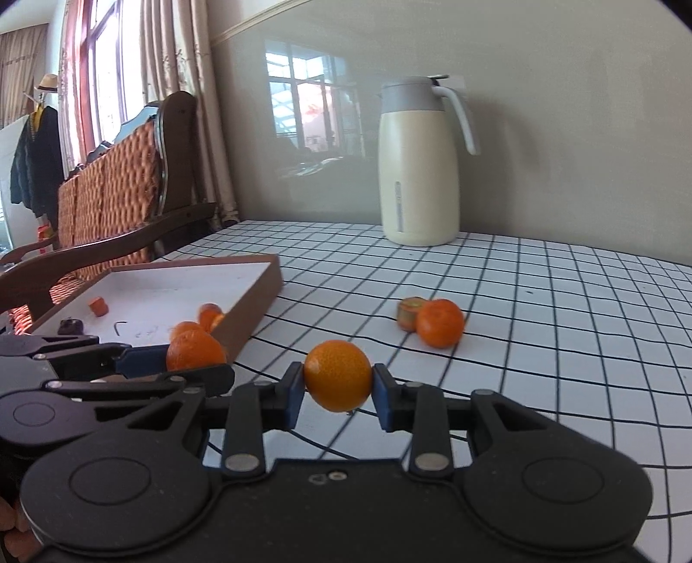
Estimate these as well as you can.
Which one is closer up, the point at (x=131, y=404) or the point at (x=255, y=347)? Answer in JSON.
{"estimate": "point at (x=131, y=404)"}
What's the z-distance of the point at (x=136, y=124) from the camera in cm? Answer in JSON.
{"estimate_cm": 77.9}
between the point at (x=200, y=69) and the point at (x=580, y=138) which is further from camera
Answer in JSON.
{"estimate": "point at (x=200, y=69)"}
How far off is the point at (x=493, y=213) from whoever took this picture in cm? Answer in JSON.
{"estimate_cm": 53.5}
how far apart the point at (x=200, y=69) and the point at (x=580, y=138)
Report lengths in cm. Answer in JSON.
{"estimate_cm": 89.8}
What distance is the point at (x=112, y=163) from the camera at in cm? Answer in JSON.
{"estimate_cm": 84.9}
